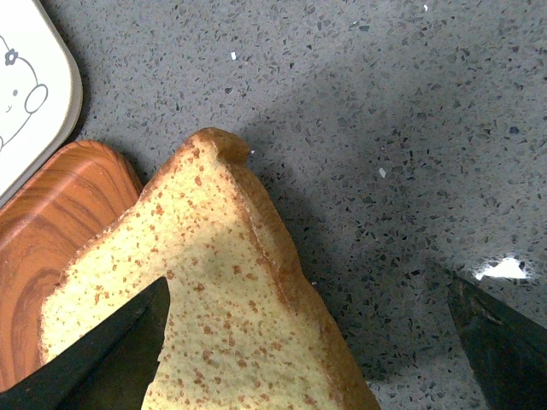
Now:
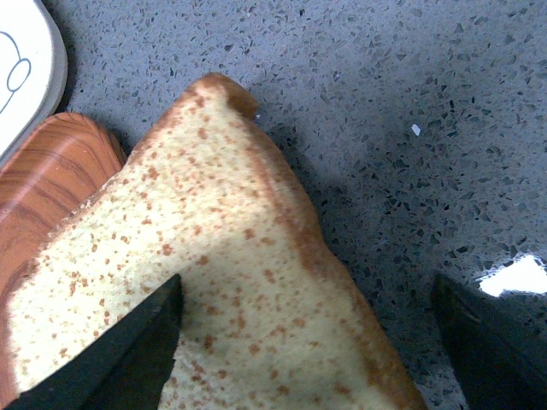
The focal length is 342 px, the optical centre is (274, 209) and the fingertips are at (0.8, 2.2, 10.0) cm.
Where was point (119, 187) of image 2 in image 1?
[133, 219]
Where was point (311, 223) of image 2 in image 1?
[288, 261]
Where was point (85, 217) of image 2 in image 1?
[106, 240]
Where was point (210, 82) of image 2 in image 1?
[204, 137]
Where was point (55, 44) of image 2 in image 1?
[73, 77]
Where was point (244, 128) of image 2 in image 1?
[232, 180]
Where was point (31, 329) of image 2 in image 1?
[61, 329]
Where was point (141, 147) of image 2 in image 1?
[150, 187]
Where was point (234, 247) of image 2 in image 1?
[225, 279]
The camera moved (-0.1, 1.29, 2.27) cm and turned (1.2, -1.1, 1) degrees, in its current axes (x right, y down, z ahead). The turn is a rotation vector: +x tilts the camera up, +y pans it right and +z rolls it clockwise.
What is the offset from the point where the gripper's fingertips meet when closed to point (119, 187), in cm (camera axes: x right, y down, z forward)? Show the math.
Match in image 1: (133, 219)
Lens distortion: small
With the camera's turn undone = (133, 219) rotated by (-1.2, 1.1, -1) degrees = (141, 228)
Disparity in y = 228 - 187 = 41 px
Pixels from centre = 228 - 209 = 19 px
Depth = (focal length * move down - pixels from centre * move ahead) / disparity = (342 * 1.29 - 19 * 2.27) / 41 = (441.18 - 43.13) / 41 = 398.05 / 41 = 9.7 cm
Right of the camera = (x - centre x) * depth / focal length = (119 - 274) * 9.7 / 342 = -4.4 cm
Down from the camera = (y - centre y) * depth / focal length = (187 - 209) * 9.7 / 342 = -0.6 cm
Offset = (right, down, depth) - fingertips = (-4.4, -0.6, 9.7) - (0.8, 2.2, 10.0) = (-5.2, -2.8, -0.3) cm
Between the fingers? no
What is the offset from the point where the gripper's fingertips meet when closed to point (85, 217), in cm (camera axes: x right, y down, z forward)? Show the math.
Match in image 1: (106, 240)
Lens distortion: small
With the camera's turn undone = (106, 240) rotated by (-1.2, 1.1, -1) degrees = (114, 250)
Disparity in y = 250 - 217 = 33 px
Pixels from centre = 250 - 209 = 41 px
Depth = (focal length * move down - pixels from centre * move ahead) / disparity = (342 * 1.29 - 41 * 2.27) / 33 = (441.18 - 93.07) / 33 = 348.11 / 33 = 10.5 cm
Right of the camera = (x - centre x) * depth / focal length = (85 - 274) * 10.5 / 342 = -5.8 cm
Down from the camera = (y - centre y) * depth / focal length = (217 - 209) * 10.5 / 342 = 0.2 cm
Offset = (right, down, depth) - fingertips = (-5.8, 0.2, 10.5) - (0.8, 2.2, 10.0) = (-6.6, -2.0, 0.5) cm
Between the fingers? no
